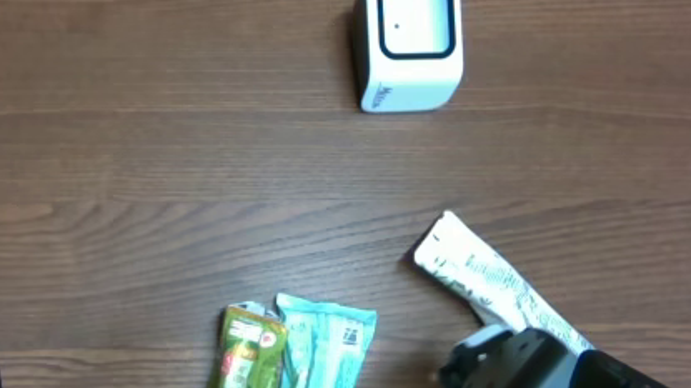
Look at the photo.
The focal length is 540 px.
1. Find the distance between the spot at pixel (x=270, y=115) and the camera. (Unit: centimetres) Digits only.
51.6
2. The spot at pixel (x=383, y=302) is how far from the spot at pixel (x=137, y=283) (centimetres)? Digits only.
21.5
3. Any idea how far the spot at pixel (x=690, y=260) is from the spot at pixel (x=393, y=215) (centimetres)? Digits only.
30.3
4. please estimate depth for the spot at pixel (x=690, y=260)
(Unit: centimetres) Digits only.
57.6
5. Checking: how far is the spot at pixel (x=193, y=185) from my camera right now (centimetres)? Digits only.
47.8
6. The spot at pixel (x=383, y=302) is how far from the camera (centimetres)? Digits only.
48.8
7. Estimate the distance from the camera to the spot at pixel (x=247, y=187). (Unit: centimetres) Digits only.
48.9
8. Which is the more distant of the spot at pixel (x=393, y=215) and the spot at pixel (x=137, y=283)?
spot at pixel (x=393, y=215)
